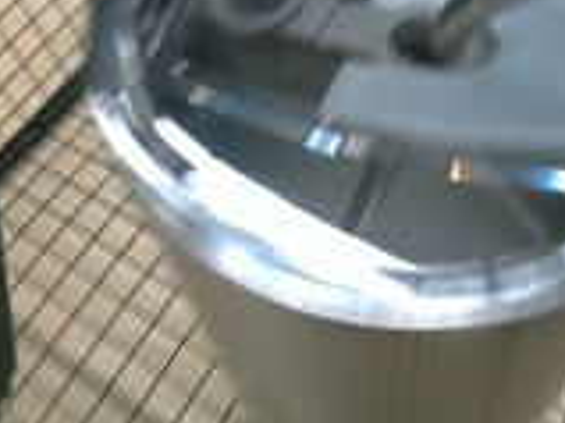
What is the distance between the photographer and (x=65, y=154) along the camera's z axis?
12.63 inches

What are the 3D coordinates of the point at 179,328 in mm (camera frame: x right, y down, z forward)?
(-36, 41, 273)

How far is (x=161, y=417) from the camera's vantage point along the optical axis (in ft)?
0.84

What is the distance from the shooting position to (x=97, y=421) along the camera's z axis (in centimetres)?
25.8

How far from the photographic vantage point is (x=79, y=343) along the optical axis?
275mm

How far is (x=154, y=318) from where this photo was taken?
27.7 centimetres

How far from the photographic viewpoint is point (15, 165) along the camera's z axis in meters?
0.32

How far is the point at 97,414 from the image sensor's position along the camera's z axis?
25.9 centimetres

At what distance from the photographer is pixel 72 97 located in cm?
33.3

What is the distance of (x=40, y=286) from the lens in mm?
290
